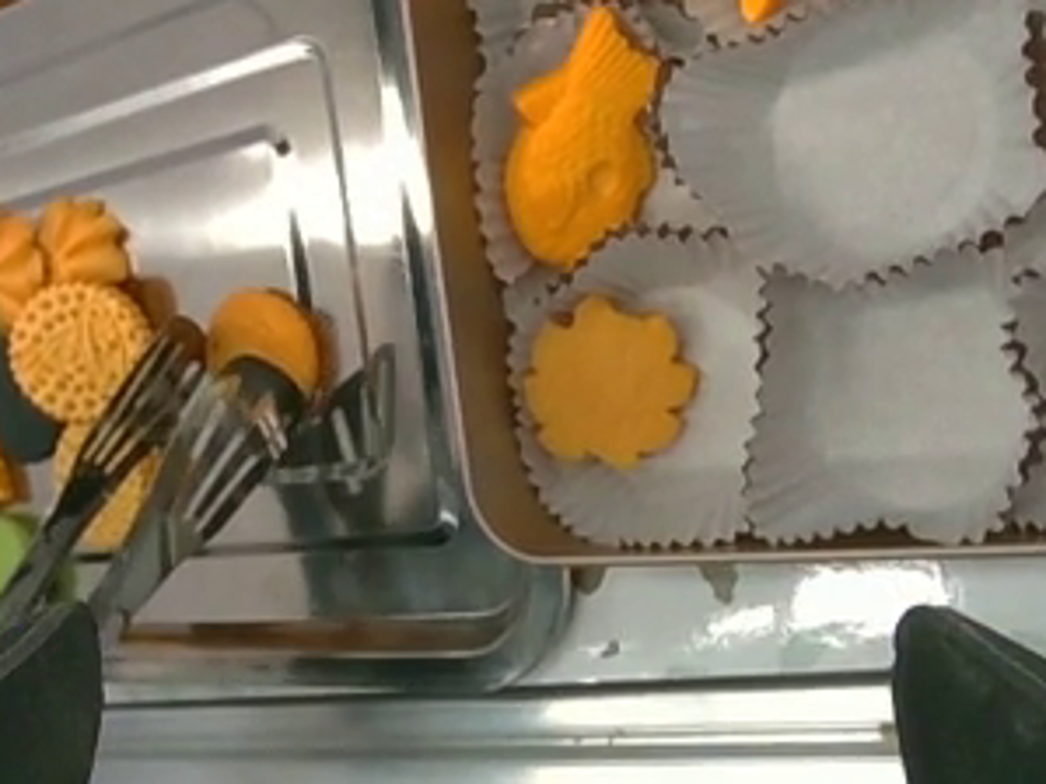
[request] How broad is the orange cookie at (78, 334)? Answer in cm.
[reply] ~4.0 centimetres.
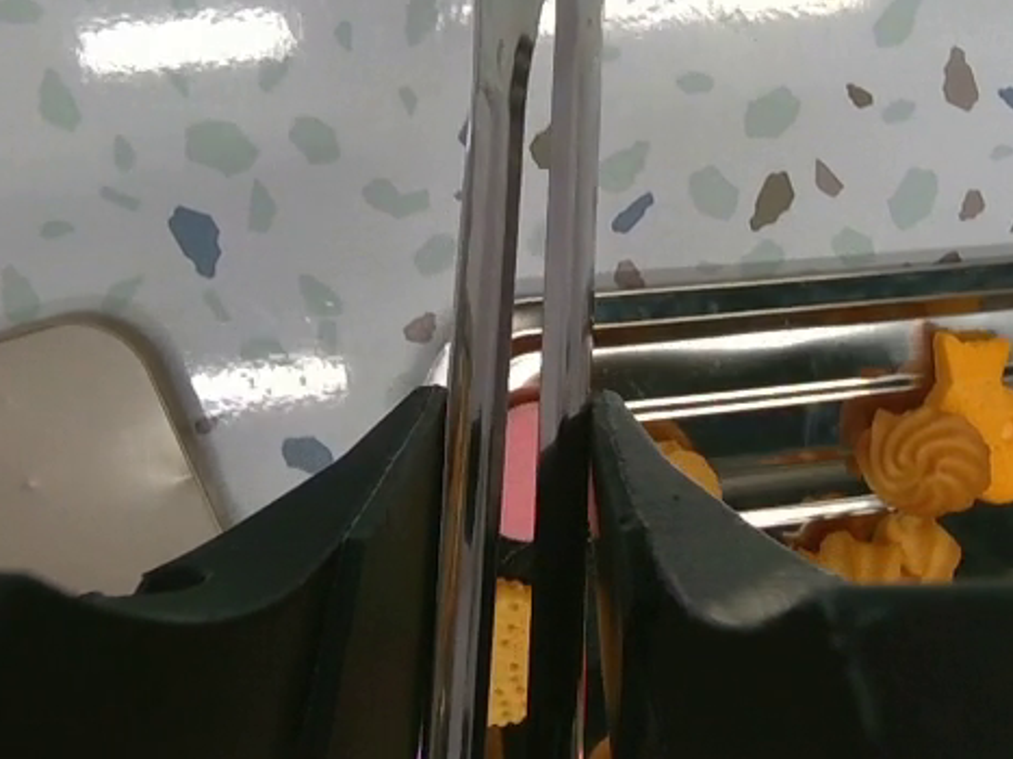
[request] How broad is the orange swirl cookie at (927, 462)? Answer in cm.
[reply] ~4.0 centimetres.
